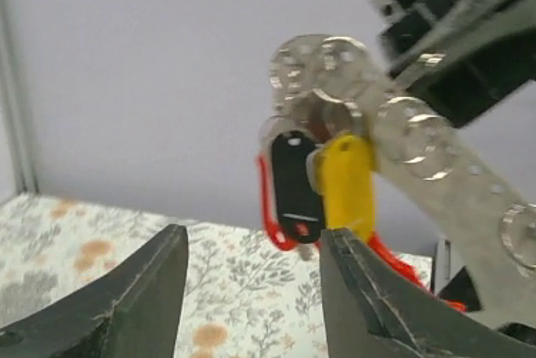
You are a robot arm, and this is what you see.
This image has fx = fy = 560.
Determine the left-right offset of the yellow-headed key from the fingertips. Use centimeters.
3.2 to the right

Estimate how much forward motion is left before the fingertips draw even with the yellow-headed key. Use centimeters. Just the number.
4.4

